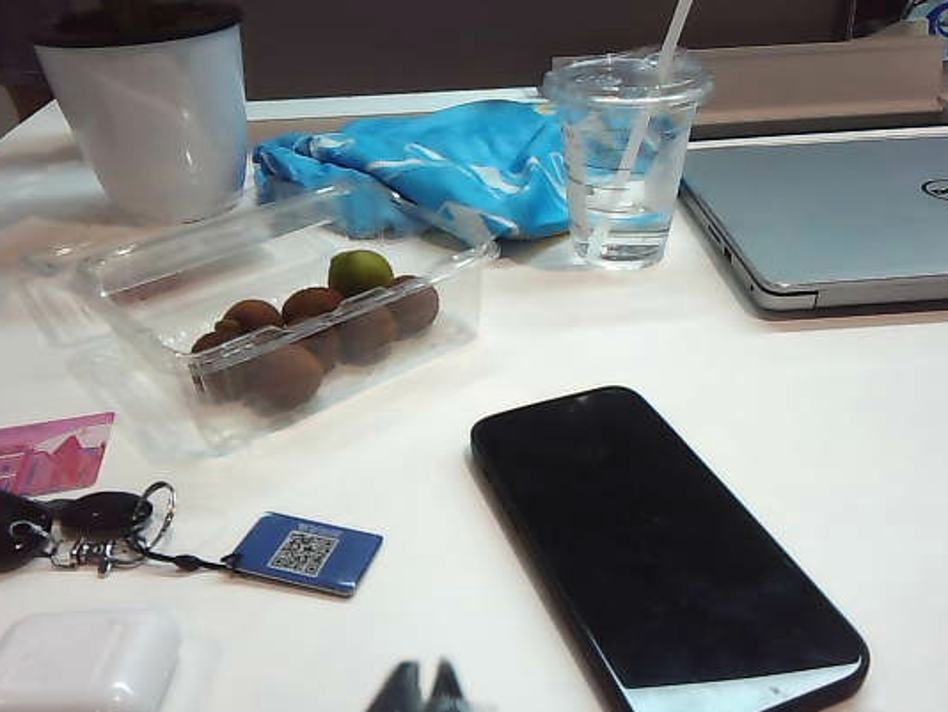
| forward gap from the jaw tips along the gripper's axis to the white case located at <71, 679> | 0.097 m |
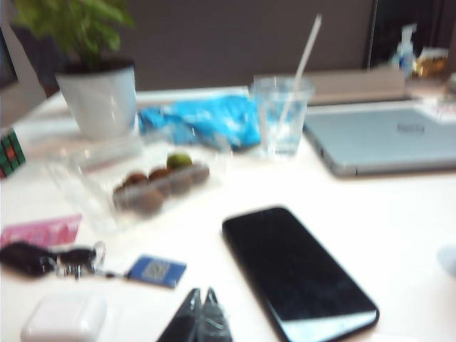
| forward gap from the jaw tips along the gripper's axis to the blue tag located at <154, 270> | 0.155 m |
